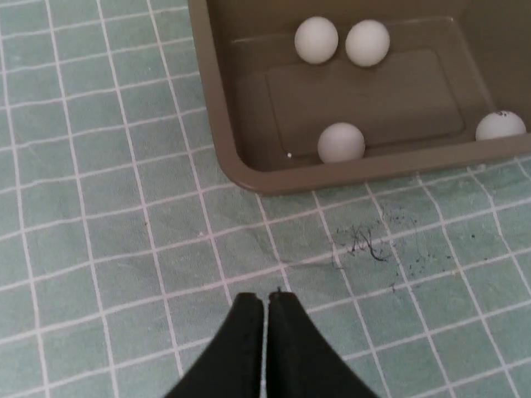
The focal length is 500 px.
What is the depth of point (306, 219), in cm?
41.9
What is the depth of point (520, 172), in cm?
44.9
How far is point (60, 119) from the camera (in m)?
0.440
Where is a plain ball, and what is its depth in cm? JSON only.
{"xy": [316, 33], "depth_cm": 45.5}
